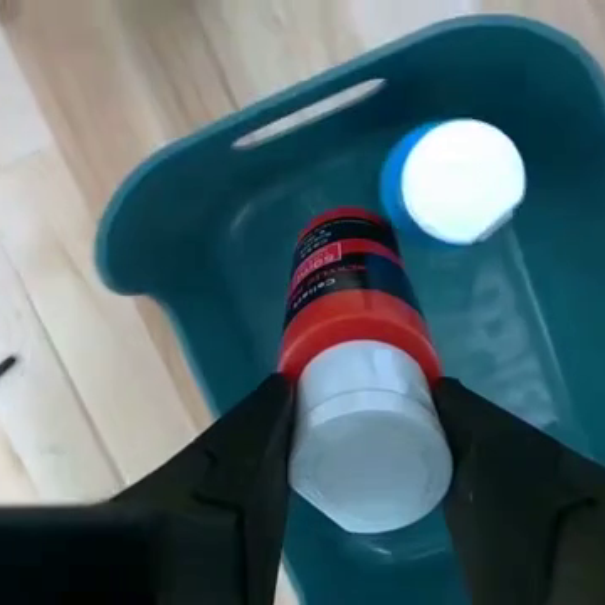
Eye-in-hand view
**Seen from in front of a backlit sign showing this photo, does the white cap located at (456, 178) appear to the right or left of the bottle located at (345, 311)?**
Right

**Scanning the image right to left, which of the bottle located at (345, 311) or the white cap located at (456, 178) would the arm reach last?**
The bottle

